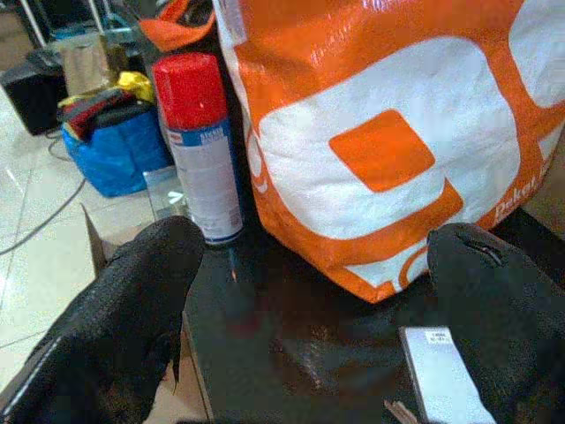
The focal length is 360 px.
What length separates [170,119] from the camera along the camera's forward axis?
1.103 ft

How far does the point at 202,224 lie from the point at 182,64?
17.9cm

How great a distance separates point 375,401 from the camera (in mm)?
274

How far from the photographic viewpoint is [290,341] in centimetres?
32.0

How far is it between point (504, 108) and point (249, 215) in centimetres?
27.9

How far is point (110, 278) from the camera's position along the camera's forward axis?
0.068 meters

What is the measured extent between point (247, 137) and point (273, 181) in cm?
5.0

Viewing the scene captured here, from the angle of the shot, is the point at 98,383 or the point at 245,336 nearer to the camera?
the point at 98,383

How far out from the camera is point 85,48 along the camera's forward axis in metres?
1.287

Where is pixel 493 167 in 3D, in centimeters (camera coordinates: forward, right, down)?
(31.4, 18.2, -4.0)

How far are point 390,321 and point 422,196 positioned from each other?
0.382ft

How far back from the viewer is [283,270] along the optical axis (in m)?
0.380

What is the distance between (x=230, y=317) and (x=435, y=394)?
0.185 m

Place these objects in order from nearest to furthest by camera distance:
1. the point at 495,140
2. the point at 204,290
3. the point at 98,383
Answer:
the point at 98,383 < the point at 495,140 < the point at 204,290

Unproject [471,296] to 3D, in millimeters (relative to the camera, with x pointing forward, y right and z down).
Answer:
(78, 40, 18)

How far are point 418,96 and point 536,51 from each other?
0.103 meters

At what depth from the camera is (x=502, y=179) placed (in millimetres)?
327

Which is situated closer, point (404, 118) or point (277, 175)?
point (404, 118)

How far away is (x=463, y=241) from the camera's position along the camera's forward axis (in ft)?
0.272

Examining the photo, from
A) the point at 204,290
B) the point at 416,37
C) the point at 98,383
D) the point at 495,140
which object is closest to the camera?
the point at 98,383

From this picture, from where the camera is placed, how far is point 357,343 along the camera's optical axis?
312mm

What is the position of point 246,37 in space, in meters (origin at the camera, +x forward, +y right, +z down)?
(0.247, -0.027, -0.121)

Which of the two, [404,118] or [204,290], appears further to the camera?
[204,290]
